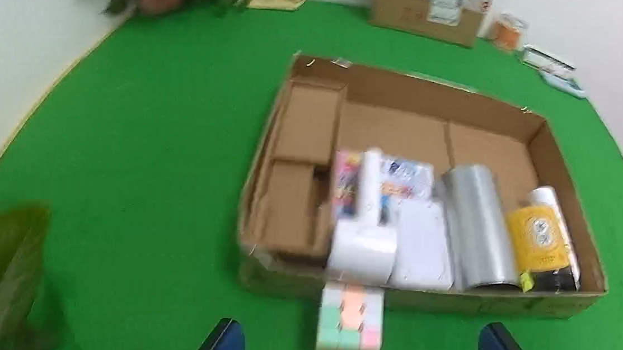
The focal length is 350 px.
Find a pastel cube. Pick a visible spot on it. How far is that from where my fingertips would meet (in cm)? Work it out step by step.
Where the fingertips would meet: at (356, 317), depth ≈ 13.1 cm
Pastel cube: at (350, 322), depth ≈ 29.9 cm
Forward = object depth - fingertip depth = 29.9 - 13.1 = 16.8 cm
Right of the fingertips ≈ -0.6 cm
Down from the fingertips ≈ 5.0 cm
Straight-line distance = √(forward² + right² + down²) = √(16.8² + (-0.6)² + 5.0²) = 17.5 cm
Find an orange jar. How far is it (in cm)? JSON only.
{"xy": [506, 29], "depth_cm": 77.9}
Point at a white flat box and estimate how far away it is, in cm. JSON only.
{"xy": [422, 250], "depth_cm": 36.4}
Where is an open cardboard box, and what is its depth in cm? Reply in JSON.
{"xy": [554, 156], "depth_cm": 48.1}
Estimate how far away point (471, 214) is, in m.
0.360
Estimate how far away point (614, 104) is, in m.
0.957
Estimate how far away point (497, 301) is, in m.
0.342
